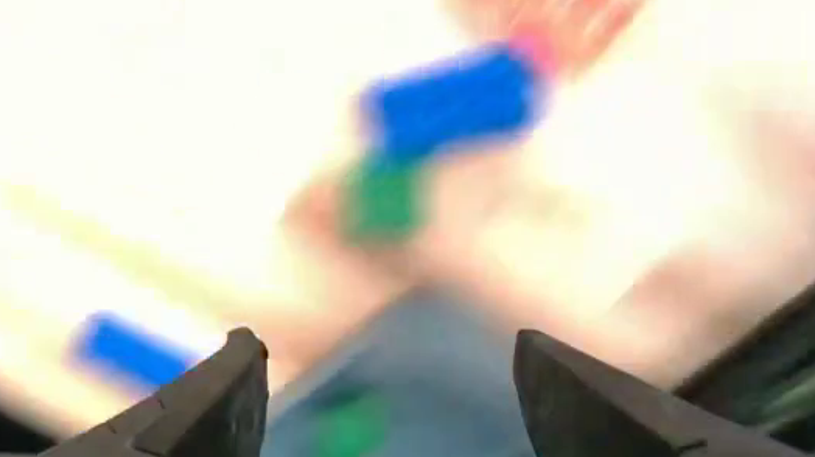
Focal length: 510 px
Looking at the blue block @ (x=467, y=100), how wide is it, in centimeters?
3.3 cm
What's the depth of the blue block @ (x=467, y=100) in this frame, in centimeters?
19.1 cm
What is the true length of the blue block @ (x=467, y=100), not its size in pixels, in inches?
2.6 in
